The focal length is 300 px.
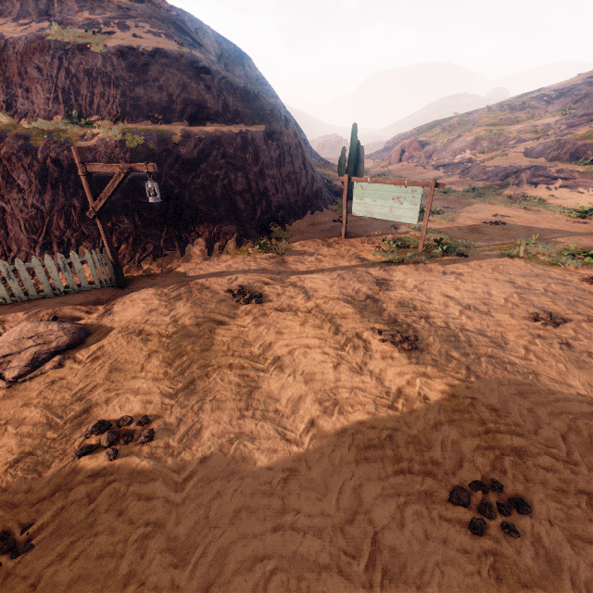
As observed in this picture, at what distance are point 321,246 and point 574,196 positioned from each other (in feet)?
53.0

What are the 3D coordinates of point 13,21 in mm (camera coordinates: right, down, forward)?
(-14455, -14029, 15141)

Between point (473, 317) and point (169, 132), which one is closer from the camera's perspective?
point (473, 317)

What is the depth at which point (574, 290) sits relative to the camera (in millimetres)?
7258

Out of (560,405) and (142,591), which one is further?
(560,405)

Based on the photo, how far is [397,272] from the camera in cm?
837

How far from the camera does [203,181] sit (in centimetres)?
1015

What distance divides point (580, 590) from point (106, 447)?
4826 mm

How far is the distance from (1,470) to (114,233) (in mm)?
6698

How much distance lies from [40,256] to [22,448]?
6.11 metres

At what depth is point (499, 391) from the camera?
438 cm

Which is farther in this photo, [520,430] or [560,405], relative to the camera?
[560,405]

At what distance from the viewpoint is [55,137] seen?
8883 mm

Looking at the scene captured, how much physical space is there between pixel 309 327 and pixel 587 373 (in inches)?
179

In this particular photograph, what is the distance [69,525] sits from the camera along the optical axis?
2883 millimetres

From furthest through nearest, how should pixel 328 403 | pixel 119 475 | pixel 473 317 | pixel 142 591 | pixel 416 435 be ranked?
1. pixel 473 317
2. pixel 328 403
3. pixel 416 435
4. pixel 119 475
5. pixel 142 591

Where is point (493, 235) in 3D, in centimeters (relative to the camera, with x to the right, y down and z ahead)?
(761, -235, 1146)

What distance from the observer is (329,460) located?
3.42 meters

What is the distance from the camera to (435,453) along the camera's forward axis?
11.4ft

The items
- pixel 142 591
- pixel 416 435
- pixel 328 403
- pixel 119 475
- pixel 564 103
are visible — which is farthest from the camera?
pixel 564 103

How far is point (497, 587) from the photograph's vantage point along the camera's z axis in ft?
7.98

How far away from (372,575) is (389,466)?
3.40 feet

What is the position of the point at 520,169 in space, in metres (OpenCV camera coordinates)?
(15.78, -8.98, 20.91)
